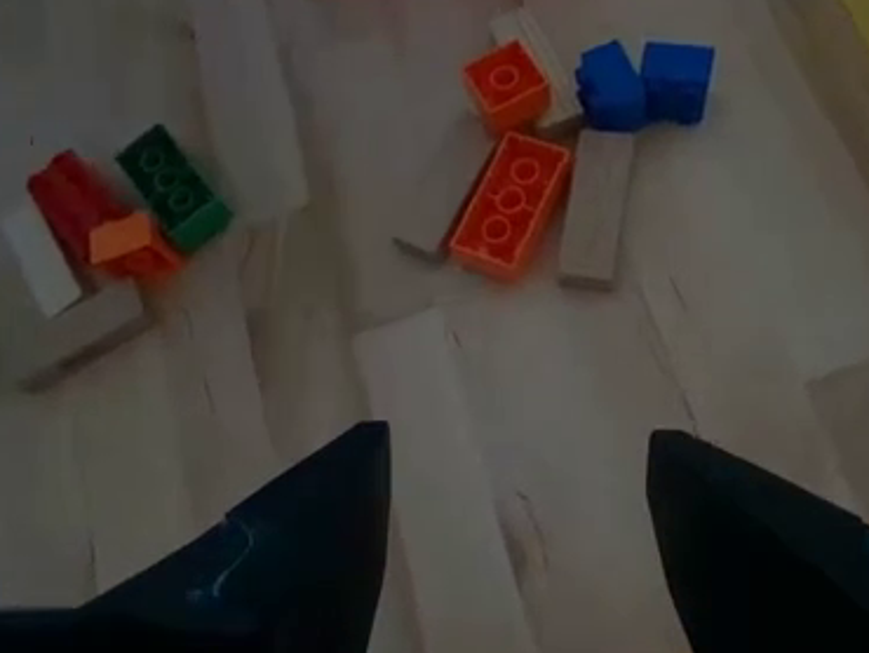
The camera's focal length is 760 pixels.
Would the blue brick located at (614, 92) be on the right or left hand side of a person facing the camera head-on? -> left
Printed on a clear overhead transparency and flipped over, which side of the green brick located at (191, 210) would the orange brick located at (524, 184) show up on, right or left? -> left
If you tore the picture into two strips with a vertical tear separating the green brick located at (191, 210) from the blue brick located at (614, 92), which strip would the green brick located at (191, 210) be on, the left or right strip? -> left
